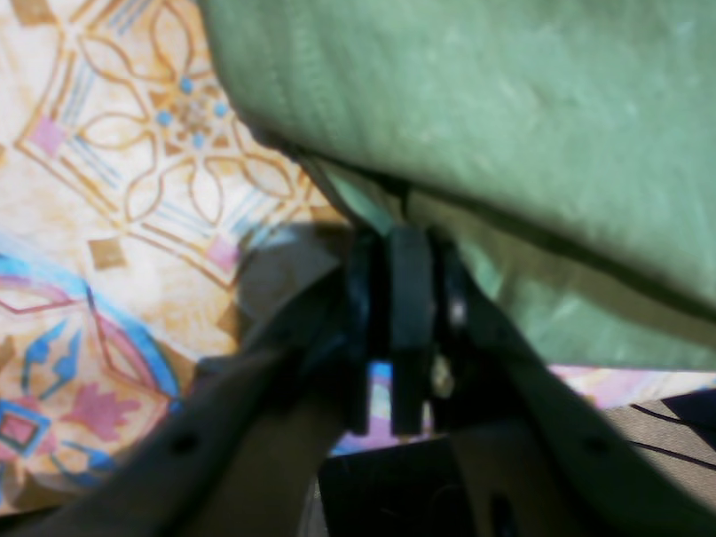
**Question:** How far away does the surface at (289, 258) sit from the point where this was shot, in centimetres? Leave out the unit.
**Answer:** 11.8

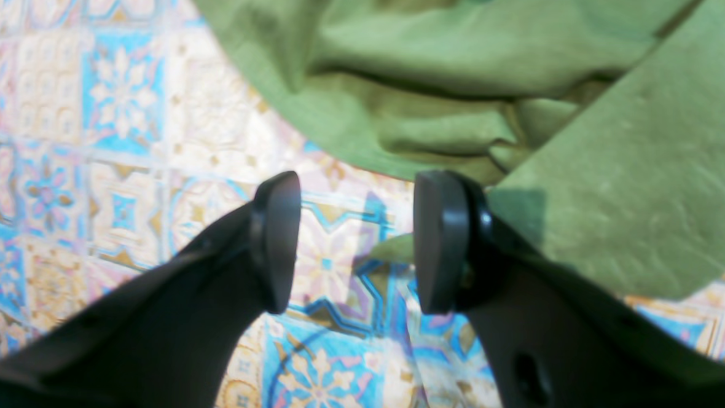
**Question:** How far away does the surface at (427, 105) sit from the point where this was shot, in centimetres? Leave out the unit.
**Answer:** 18.2

